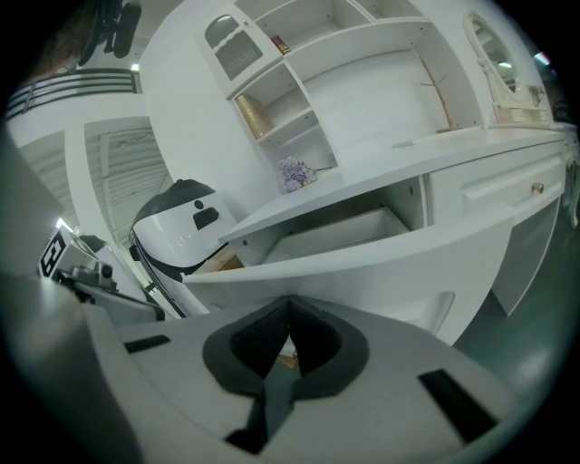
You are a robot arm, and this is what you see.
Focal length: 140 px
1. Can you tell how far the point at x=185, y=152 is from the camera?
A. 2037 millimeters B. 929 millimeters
B
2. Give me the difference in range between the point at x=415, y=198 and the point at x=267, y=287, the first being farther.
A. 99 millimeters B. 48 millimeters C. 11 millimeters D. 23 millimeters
B
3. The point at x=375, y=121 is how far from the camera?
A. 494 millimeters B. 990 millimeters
A
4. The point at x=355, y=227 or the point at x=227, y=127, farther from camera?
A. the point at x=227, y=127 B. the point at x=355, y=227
A
